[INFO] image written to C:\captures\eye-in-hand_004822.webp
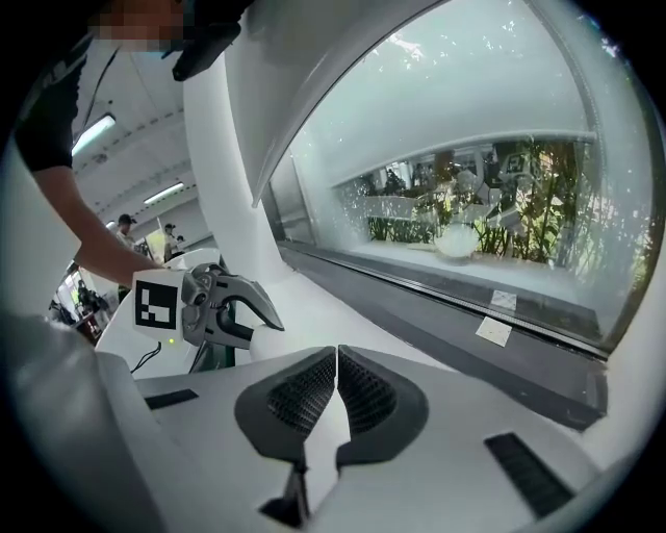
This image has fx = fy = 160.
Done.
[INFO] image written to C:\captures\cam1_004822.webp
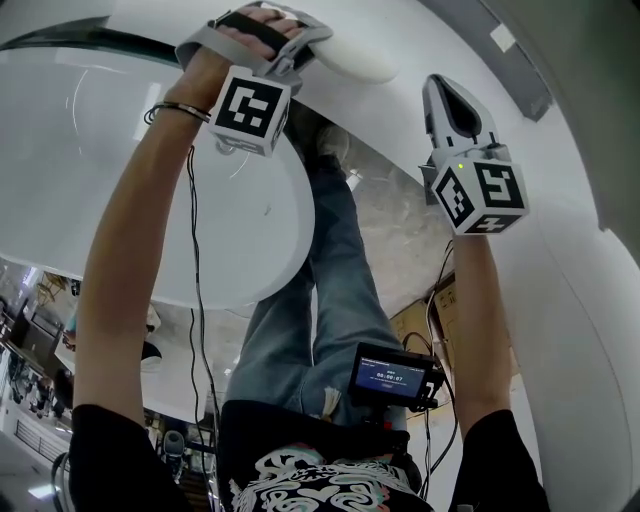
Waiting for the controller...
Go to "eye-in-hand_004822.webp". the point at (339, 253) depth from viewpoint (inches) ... 23.8
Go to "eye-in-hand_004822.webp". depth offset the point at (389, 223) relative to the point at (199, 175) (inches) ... 10.5
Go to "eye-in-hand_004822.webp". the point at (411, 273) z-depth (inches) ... 12.7
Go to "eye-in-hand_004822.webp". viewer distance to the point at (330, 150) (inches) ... 24.4
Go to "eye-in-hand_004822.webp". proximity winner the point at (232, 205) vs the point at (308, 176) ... point at (232, 205)
